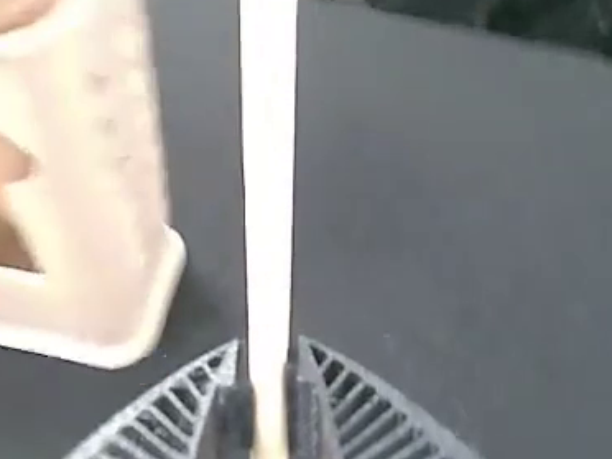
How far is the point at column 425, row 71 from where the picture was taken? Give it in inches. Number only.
15.2
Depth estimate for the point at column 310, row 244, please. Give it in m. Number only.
0.325
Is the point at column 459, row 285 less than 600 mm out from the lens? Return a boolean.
true
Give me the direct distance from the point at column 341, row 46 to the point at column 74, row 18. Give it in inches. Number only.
9.0
